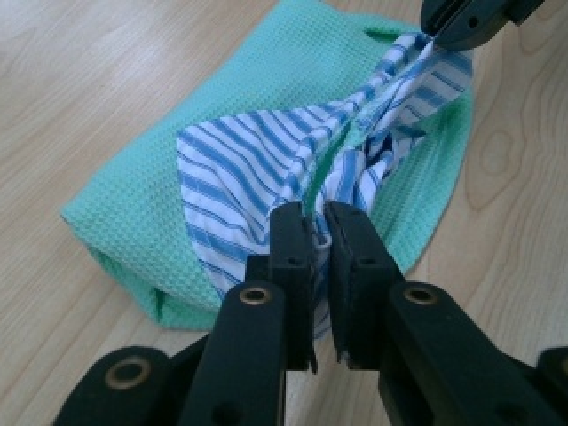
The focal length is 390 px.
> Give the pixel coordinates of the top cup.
I can't find the top cup in this picture.
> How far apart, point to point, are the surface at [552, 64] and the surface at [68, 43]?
Estimated: 26.9 cm.
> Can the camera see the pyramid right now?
Nope.
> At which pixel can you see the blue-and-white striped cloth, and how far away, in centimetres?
[254, 178], 13.5 cm
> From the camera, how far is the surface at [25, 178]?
18.7 cm from the camera.
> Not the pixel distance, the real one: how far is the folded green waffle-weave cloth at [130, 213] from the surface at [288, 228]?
roughly 7.4 cm
